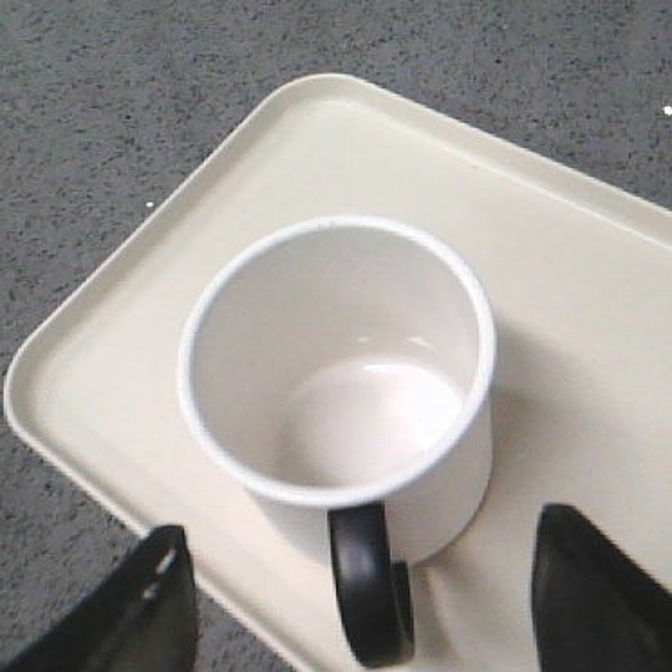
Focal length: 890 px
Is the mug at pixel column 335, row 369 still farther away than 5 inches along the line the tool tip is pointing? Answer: yes
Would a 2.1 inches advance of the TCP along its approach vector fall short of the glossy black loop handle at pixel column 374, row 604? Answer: yes
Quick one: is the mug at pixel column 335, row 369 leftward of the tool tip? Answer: yes
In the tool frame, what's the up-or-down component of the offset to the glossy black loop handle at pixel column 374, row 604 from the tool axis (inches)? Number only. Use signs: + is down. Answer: +3.1
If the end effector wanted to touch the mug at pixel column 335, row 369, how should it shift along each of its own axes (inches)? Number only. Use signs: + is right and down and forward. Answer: (-0.5, +2.5, +9.0)
